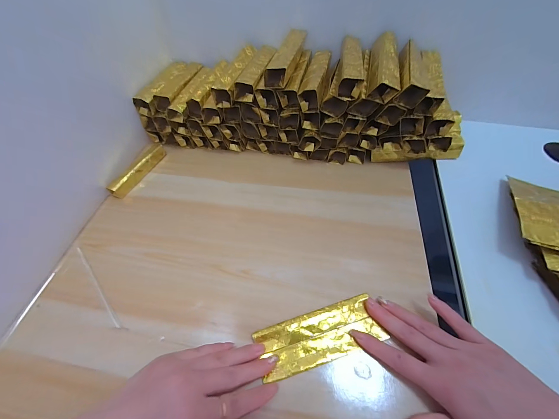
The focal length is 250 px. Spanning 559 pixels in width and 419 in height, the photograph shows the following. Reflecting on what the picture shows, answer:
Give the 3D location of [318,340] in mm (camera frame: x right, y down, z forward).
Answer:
(40, 133, 254)

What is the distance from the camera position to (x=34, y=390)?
0.770 feet

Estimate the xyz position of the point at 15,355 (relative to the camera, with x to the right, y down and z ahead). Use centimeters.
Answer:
(-27.3, 15.1, 25.8)

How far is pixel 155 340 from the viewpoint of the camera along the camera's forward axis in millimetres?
261

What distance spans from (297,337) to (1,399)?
282 millimetres

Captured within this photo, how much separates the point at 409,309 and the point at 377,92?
0.27m

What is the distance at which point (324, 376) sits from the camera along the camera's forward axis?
0.24 m

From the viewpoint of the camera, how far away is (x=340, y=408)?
0.737 feet

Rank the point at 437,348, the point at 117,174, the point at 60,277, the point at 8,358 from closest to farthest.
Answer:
the point at 437,348, the point at 8,358, the point at 60,277, the point at 117,174

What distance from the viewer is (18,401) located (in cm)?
23.1

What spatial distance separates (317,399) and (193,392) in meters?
0.11

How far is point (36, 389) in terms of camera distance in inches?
9.27

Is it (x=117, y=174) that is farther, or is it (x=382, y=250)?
(x=117, y=174)

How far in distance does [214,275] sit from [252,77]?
27.2 cm

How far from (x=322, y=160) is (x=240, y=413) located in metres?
0.34

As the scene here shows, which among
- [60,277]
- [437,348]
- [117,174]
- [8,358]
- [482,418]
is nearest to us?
[482,418]

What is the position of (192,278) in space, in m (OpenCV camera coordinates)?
(-0.105, 0.083, 0.299)

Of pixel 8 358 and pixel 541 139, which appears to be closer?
pixel 8 358

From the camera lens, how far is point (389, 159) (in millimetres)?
407

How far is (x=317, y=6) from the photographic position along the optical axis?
0.96 metres

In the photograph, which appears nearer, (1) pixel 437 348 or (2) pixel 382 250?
(1) pixel 437 348

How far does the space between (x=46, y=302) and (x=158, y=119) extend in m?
0.30

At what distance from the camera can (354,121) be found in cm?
36.7
